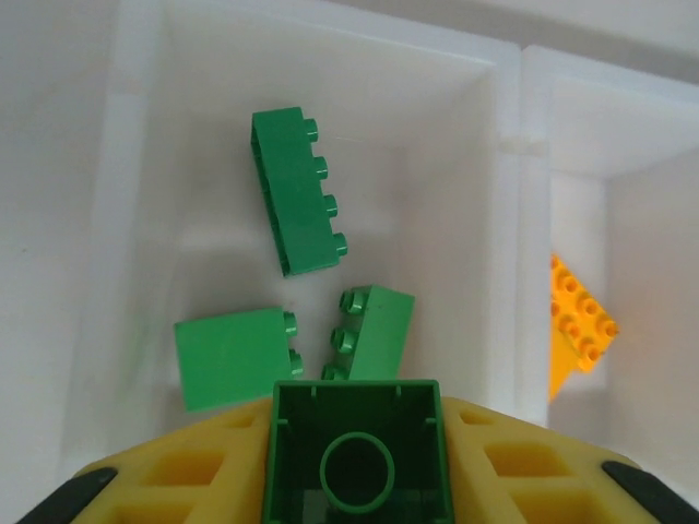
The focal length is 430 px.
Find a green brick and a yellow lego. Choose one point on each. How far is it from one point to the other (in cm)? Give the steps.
Green brick: pixel (234, 355), depth: about 15.2 cm
Yellow lego: pixel (583, 330), depth: about 21.6 cm
Difference across the image: about 16.0 cm
Depth difference = 21.6 - 15.2 = 6.4 cm
Total distance = sqrt(difference across the image^2 + depth difference^2) = sqrt(16.0^2 + 6.4^2) = 17.2 cm
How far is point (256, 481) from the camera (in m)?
0.07
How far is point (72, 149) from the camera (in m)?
0.17
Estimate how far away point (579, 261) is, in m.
0.23
